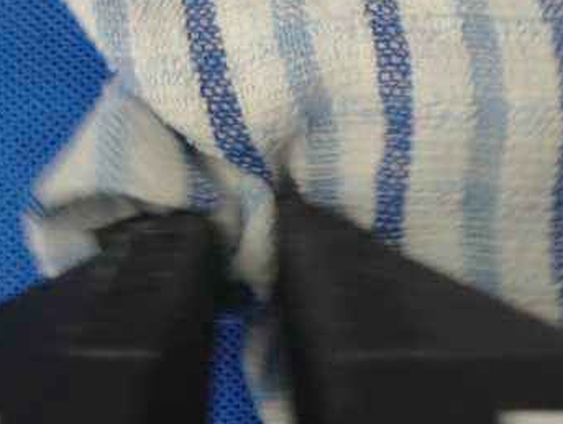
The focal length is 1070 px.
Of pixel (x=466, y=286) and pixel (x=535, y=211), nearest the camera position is pixel (x=466, y=286).
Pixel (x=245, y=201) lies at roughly 14.1 centimeters from the camera.
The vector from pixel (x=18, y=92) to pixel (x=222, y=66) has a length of 4.4 centimeters.
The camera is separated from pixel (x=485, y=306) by 10.2 centimeters.
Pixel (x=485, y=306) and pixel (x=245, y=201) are 4.6 centimeters apart.
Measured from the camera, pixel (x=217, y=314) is 14.9 centimeters away.
